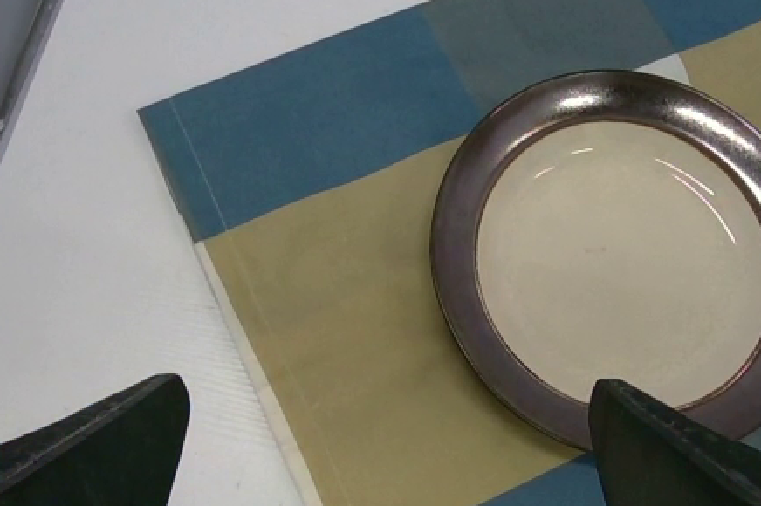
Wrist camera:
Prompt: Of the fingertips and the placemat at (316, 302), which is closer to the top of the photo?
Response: The placemat at (316, 302) is closer to the top edge than the fingertips.

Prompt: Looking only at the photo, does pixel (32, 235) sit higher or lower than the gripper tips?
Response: In the photo, pixel (32, 235) appears higher than the gripper tips.

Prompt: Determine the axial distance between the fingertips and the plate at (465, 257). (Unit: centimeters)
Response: About 17.6 cm, forward only.

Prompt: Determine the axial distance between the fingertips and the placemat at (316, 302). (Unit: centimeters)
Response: About 16.1 cm, forward only.

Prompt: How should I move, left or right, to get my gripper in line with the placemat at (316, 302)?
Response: The placemat at (316, 302)? left.

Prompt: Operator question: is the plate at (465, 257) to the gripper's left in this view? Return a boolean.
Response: False

